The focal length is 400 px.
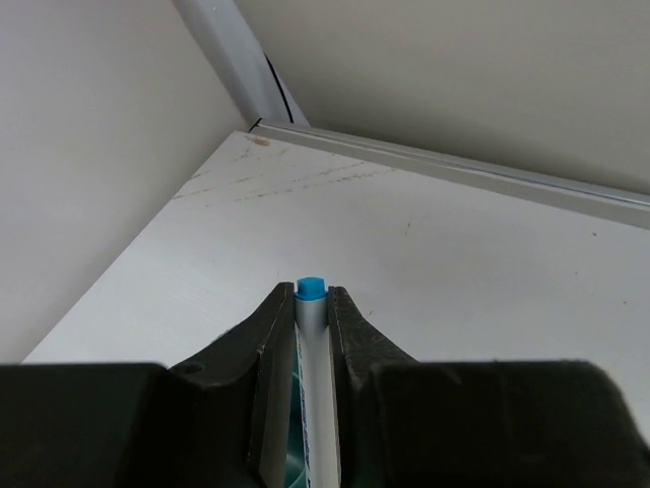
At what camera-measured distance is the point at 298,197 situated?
0.434 metres

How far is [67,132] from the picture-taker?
0.395m

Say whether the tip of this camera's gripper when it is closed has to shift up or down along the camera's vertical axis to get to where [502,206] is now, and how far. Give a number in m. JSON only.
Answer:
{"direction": "up", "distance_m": 0.055}

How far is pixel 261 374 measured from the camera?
0.072m

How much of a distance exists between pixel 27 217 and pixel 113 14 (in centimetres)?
22.0

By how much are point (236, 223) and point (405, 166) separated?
7.62 inches

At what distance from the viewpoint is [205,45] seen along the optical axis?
48.4 centimetres

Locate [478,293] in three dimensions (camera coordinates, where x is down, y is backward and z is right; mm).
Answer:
(35, -318, 121)

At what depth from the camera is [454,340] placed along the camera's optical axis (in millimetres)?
302

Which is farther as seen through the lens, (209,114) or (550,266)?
(209,114)

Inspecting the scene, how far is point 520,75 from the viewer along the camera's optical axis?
0.331 m

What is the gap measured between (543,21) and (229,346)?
1.063 ft

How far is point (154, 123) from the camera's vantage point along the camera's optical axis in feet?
1.522

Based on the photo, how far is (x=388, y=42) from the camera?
1.273ft

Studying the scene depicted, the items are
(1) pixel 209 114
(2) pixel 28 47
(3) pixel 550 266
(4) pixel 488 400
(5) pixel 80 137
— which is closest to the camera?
(4) pixel 488 400

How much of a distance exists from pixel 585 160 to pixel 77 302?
1.766 feet

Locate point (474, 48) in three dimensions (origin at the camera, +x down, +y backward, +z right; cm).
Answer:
(-17.2, -33.6, 12.5)

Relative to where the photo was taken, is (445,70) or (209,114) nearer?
(445,70)

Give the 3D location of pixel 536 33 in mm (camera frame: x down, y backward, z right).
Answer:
(-162, -293, 156)

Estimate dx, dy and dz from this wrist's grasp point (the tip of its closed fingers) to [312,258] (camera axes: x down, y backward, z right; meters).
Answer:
(-0.008, -0.233, -0.009)

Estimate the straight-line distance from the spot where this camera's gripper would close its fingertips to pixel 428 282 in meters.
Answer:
0.207

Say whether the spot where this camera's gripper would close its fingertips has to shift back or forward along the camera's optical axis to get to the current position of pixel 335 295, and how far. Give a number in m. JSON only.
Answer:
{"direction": "back", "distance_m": 0.021}

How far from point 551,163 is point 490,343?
208 millimetres

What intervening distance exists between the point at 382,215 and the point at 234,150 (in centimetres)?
23.4

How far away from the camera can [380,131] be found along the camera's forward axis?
0.520 meters

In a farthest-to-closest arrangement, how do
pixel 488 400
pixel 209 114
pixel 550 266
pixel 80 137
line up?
1. pixel 209 114
2. pixel 80 137
3. pixel 550 266
4. pixel 488 400

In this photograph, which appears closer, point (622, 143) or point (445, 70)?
point (622, 143)
